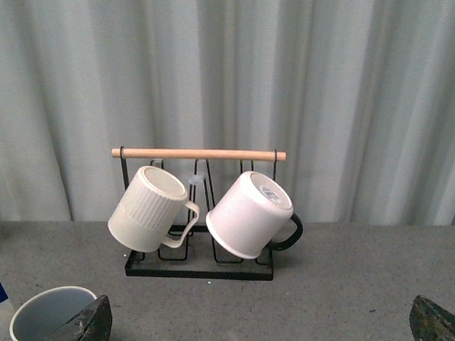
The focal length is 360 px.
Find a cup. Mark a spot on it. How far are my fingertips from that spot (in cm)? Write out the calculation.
Where the fingertips would meet: at (252, 304), depth ≈ 10.0 cm
Cup: at (153, 201), depth ≈ 46.8 cm
Ahead = object depth - fingertip depth = 46.8 - 10.0 = 36.8 cm
Right of the fingertips ≈ -9.8 cm
Down from the fingertips ≈ -5.1 cm
Total distance = √(ahead² + right² + down²) = √(36.8² + (-9.8)² + (-5.1)²) = 38.4 cm
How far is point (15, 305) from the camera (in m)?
0.501
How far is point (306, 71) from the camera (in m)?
0.602
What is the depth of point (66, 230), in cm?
67.4
